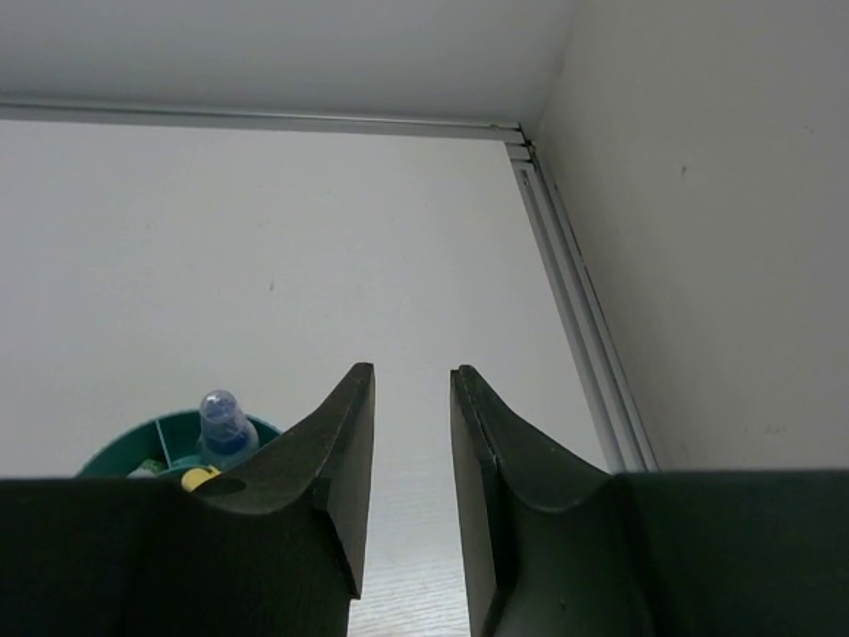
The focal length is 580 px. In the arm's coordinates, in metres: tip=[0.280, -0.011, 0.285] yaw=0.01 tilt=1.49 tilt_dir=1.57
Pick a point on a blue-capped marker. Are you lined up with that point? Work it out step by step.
Blue-capped marker: pixel (223, 417)
Where the gripper would land if lowered vertically: (350, 588)
Error right in the picture ≈ -0.074 m
Error up in the picture ≈ 0.050 m
Picture right, in the arm's axes = (cos(yaw), sin(yaw)) = (cos(0.01), sin(0.01)) = (1.000, 0.010)
Picture up, in the arm's axes = (-sin(yaw), cos(yaw)) = (-0.010, 1.000)
Move = error right · picture right + error up · picture up = -0.074 · (1.000, 0.010) + 0.050 · (-0.010, 1.000) = (-0.074, 0.049) m
Goal = tip + move = (0.280, -0.011) + (-0.074, 0.049) = (0.206, 0.038) m
Length of the move = √((-0.074)² + 0.049²) = 0.089 m
Lined up (within 0.02 m)? 0.089 ≥ 0.02, so no
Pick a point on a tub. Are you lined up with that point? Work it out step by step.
Tub: pixel (126, 455)
Where the gripper would land if lowered vertically: (350, 588)
Error right in the picture ≈ -0.143 m
Error up in the picture ≈ 0.057 m
Picture right, in the arm's axes = (cos(yaw), sin(yaw)) = (cos(0.01), sin(0.01)) = (1.000, 0.010)
Picture up, in the arm's axes = (-sin(yaw), cos(yaw)) = (-0.010, 1.000)
Move = error right · picture right + error up · picture up = -0.143 · (1.000, 0.010) + 0.057 · (-0.010, 1.000) = (-0.144, 0.056) m
Goal = tip + move = (0.280, -0.011) + (-0.144, 0.056) = (0.136, 0.045) m
Length of the move = √((-0.144)² + 0.056²) = 0.155 m
Lined up (within 0.02 m)? 0.155 ≥ 0.02, so no
